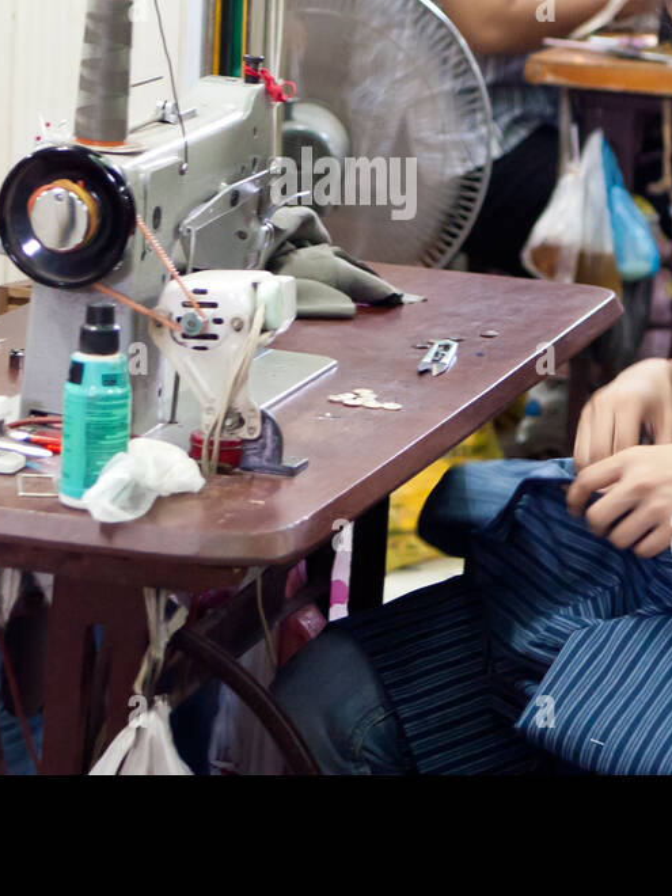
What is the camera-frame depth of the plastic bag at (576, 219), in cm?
391.4
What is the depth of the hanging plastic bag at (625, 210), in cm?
395.9
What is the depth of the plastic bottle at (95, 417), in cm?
155.3
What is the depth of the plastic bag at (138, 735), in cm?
156.8
